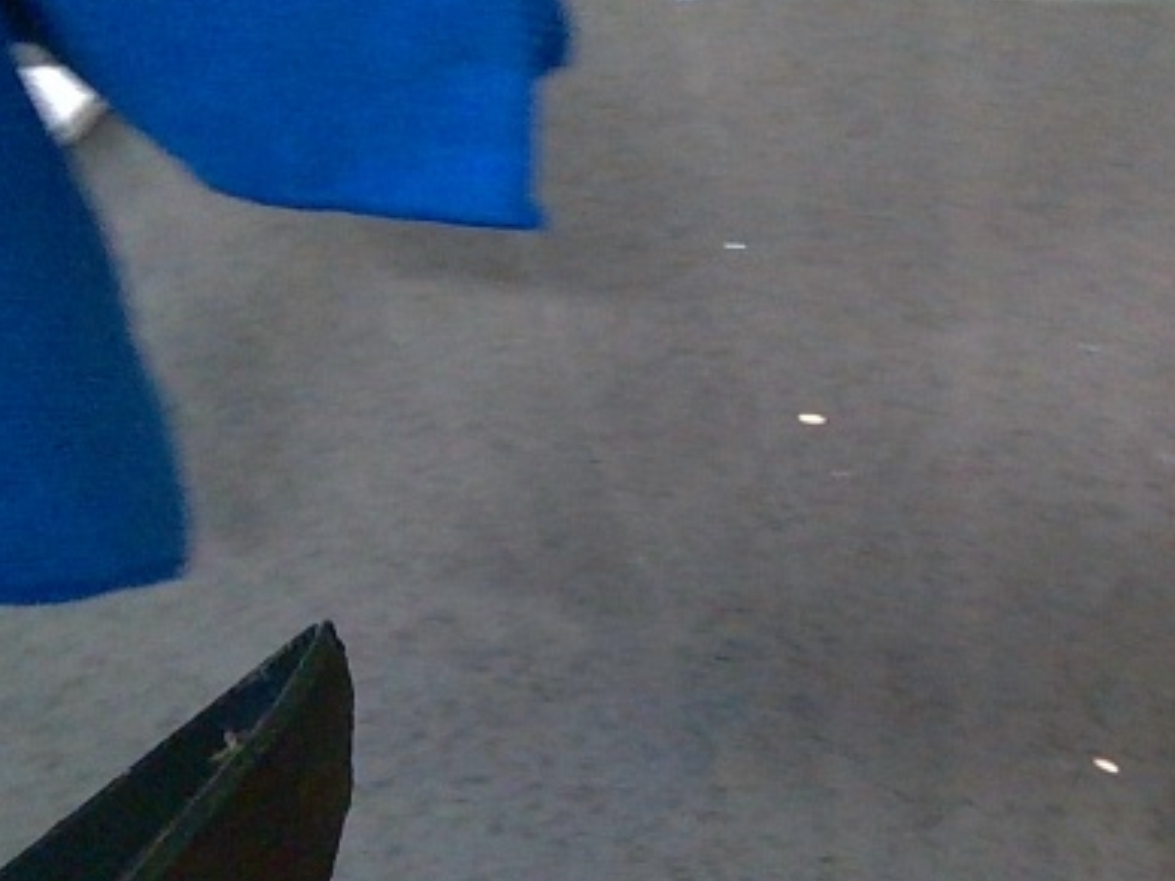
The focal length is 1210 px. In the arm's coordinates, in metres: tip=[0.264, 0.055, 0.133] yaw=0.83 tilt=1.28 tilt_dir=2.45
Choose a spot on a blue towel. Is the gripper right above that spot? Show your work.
Blue towel: pixel (367, 16)
Where the gripper would land: below the image
Error right in the image ≈ -0.093 m
Error up in the image ≈ 0.180 m
Image right, in the arm's axes = (cos(yaw), sin(yaw)) = (cos(0.83), sin(0.83)) = (0.675, 0.738)
Image up, in the arm's axes = (-sin(yaw), cos(yaw)) = (-0.738, 0.675)
Move = error right · image right + error up · image up = -0.093 · (0.675, 0.738) + 0.180 · (-0.738, 0.675) = (-0.196, 0.053) m
Target = tip + move = (0.264, 0.055) + (-0.196, 0.053) = (0.068, 0.108) m
Length of the move = √((-0.196)² + 0.053²) = 0.203 m
Lined up (within 0.02 m)? 0.203 ≥ 0.02, so no
